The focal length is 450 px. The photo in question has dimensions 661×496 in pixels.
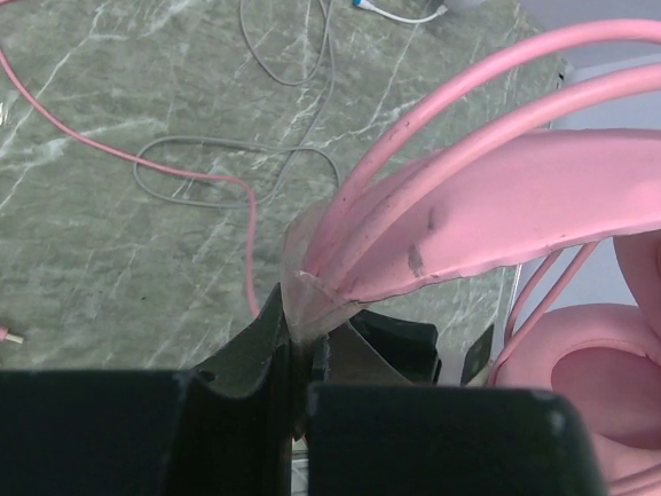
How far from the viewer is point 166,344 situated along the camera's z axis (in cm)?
42.5

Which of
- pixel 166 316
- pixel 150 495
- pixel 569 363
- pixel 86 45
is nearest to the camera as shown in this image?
pixel 150 495

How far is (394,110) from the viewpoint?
1.864ft

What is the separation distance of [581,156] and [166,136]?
0.369 m

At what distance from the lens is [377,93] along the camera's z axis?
54.7 centimetres

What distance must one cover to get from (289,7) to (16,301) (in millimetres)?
373

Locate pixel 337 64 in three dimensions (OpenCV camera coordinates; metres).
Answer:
(0.008, -0.208, 0.506)

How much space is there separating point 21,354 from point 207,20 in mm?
329

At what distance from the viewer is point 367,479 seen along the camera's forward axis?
2.9 cm

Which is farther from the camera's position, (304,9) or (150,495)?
(304,9)

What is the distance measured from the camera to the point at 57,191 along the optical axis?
0.355m

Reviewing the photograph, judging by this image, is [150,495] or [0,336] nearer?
[150,495]

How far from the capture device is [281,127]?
47.1 cm

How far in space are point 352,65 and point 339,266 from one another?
469 mm

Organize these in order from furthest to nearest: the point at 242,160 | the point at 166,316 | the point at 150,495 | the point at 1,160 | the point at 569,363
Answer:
the point at 242,160, the point at 166,316, the point at 1,160, the point at 569,363, the point at 150,495

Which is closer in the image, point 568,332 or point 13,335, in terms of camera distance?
point 568,332

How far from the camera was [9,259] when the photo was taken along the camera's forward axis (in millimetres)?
341

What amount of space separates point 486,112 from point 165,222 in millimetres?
514

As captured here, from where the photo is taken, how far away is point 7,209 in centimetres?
33.7

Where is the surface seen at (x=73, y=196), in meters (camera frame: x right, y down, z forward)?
(-0.209, -0.042, 0.363)

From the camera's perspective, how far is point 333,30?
49.7cm

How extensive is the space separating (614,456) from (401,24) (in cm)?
52.2

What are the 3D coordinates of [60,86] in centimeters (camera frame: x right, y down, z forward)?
(-21.2, -12.7, 34.7)
